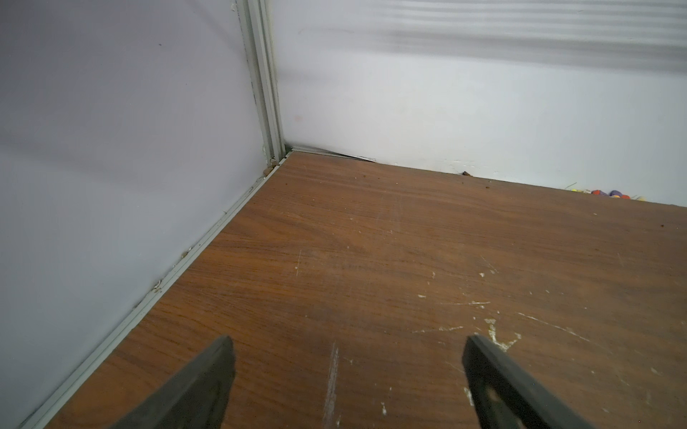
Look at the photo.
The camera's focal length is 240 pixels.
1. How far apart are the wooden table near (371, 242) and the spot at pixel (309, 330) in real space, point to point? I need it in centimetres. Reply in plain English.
The straight-line distance between the wooden table near (371, 242) and the spot at pixel (309, 330) is 12.2 cm.
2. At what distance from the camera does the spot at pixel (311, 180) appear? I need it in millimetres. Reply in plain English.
The spot at pixel (311, 180) appears at a camera distance of 402 mm.
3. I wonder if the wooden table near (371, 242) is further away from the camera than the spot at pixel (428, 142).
nope
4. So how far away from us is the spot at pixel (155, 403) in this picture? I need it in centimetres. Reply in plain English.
From the viewpoint of this photo, the spot at pixel (155, 403) is 6.1 cm away.
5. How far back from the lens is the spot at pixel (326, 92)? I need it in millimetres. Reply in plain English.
Seen from the camera, the spot at pixel (326, 92) lies at a depth of 416 mm.
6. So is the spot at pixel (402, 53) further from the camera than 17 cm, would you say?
yep
